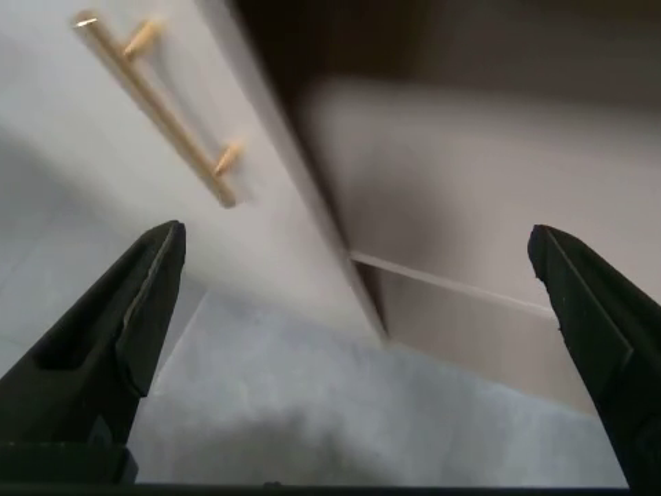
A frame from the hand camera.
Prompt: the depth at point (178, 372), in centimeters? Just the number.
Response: 85.7

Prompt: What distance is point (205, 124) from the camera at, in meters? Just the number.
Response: 0.260

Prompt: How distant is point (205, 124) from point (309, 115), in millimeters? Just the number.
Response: 257

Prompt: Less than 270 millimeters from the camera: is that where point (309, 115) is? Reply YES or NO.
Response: NO.

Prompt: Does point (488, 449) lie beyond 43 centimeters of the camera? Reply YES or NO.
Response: YES.

